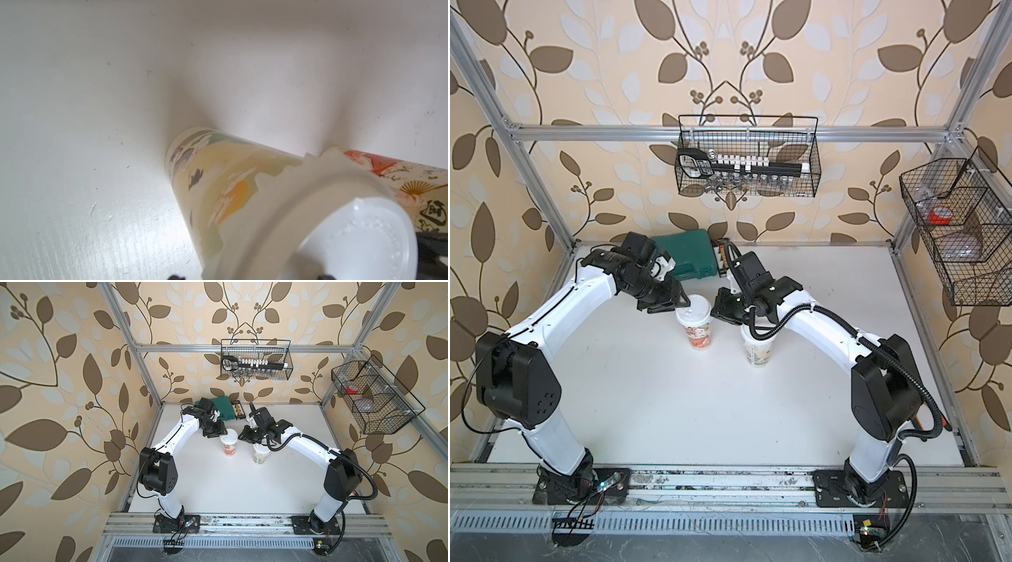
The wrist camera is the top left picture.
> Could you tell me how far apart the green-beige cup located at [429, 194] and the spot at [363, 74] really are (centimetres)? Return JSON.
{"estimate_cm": 16.1}
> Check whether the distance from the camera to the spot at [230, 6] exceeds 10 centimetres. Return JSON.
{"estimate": true}
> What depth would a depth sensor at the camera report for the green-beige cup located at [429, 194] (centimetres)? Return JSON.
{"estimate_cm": 19.7}
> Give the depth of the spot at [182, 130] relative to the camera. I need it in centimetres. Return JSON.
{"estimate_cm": 24.7}
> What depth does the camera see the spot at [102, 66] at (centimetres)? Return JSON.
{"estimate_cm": 21.5}
